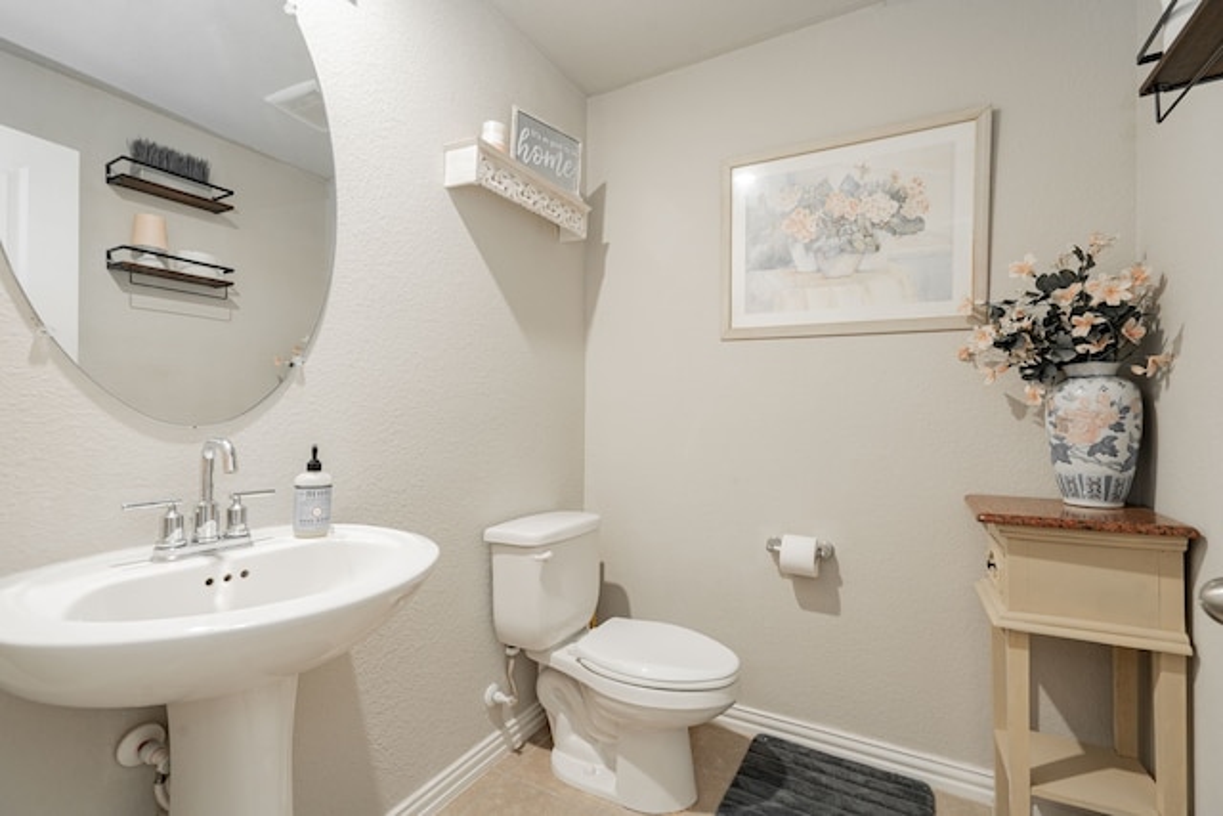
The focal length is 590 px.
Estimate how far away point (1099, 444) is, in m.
1.34
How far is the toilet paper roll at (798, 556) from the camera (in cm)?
181.0
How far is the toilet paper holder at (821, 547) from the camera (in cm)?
184.9
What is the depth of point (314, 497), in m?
1.20
